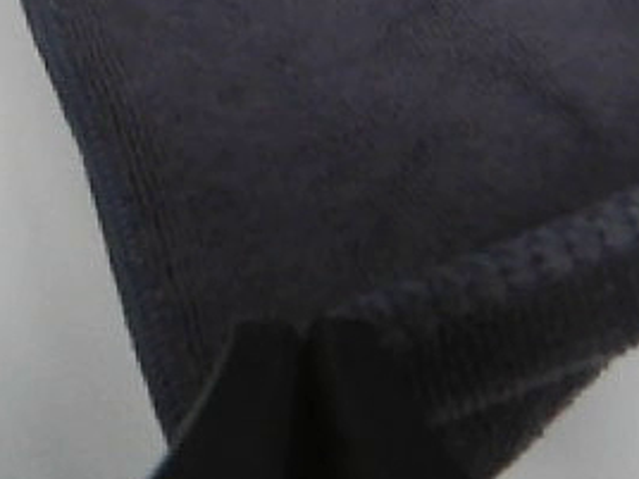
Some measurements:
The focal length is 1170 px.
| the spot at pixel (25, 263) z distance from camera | 0.225 metres |
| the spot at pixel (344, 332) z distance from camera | 0.115 metres |
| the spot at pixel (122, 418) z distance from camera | 0.217 metres |
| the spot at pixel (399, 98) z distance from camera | 0.199 metres |
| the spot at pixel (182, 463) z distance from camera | 0.092 metres |
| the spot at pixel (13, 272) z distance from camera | 0.224 metres |
